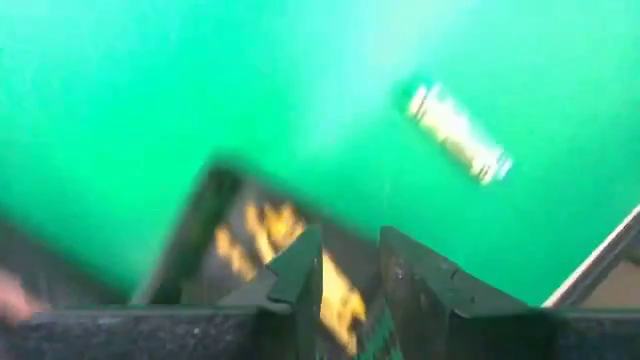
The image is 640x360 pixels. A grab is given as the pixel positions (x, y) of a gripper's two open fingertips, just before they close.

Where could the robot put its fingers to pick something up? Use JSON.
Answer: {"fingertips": [[156, 223], [209, 238]]}

